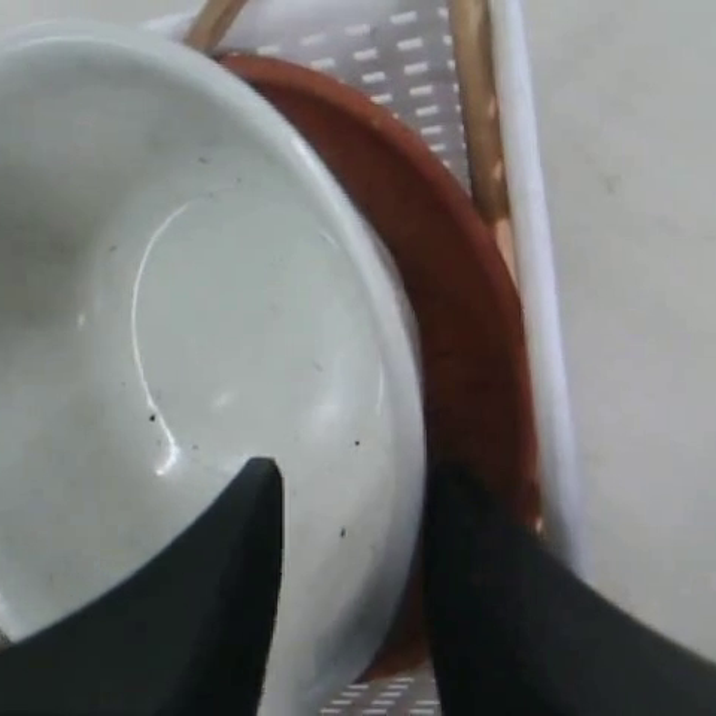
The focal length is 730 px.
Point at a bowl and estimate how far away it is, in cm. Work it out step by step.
Pixel: (479, 413)
Edges: (318, 73), (537, 494)
Size in the image = sqrt((537 - 318)**2 + (494 - 73)**2) = 475 px
Real size ~ 9.6 cm
Depth = focal length * real size / size in the image = 730 * 9.6 / 475 = 14.8 cm
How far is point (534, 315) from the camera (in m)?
0.144
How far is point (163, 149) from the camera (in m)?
0.158
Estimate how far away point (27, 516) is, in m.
0.168
